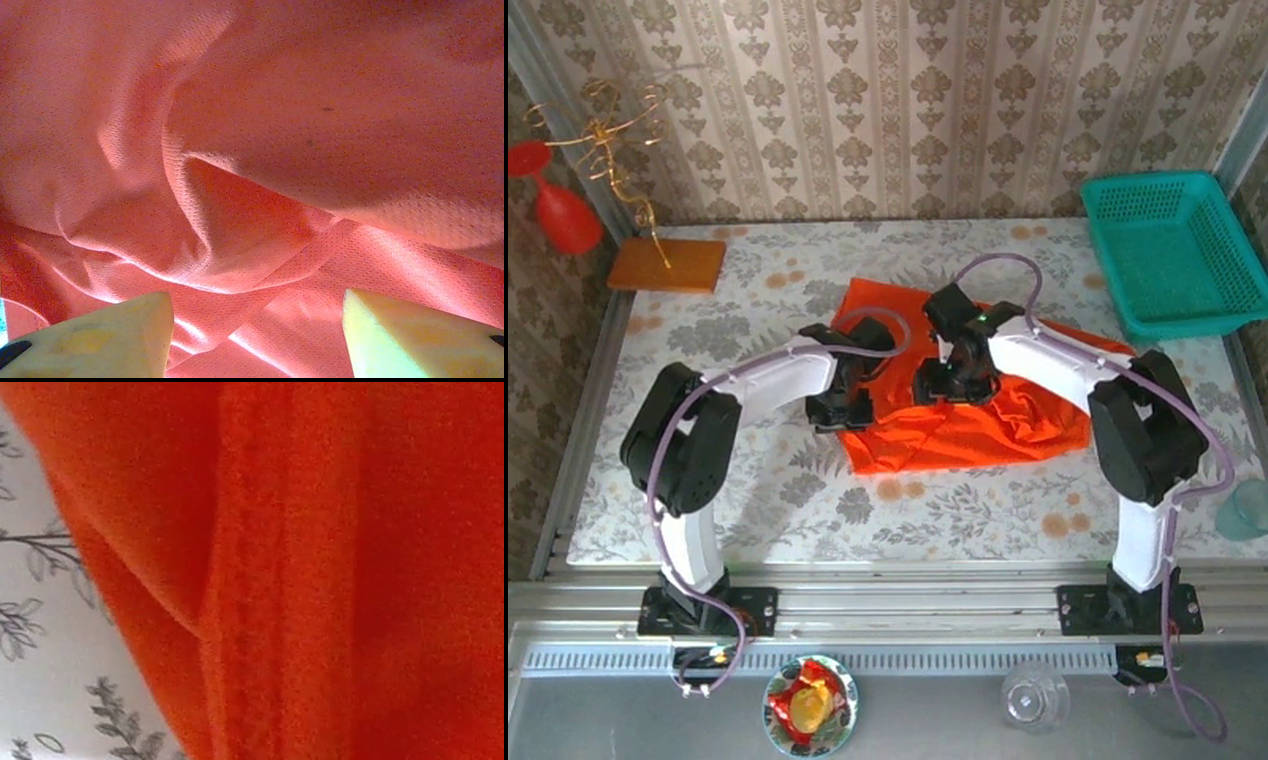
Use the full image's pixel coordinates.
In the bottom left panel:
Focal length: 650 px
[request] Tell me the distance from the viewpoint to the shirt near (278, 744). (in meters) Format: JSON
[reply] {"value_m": 0.083}
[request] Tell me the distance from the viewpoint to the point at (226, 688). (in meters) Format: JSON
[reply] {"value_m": 0.085}
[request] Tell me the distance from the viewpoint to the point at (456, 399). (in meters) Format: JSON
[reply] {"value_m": 0.086}
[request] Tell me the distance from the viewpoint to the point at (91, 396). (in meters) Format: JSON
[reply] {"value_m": 0.085}
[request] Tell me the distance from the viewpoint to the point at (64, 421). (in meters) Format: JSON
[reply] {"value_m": 0.086}
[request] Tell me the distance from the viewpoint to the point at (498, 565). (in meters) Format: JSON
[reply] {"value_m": 0.090}
